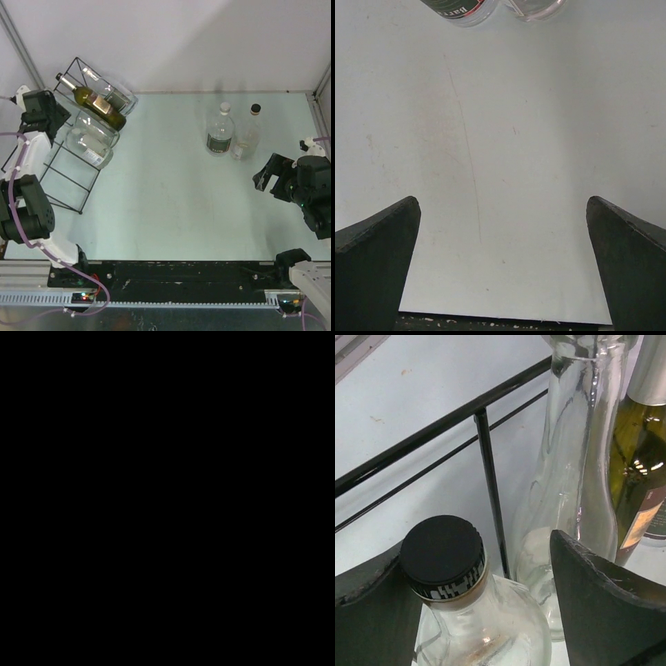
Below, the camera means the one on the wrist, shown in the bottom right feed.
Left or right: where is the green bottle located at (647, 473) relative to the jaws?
right
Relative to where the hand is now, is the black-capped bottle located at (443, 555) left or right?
left
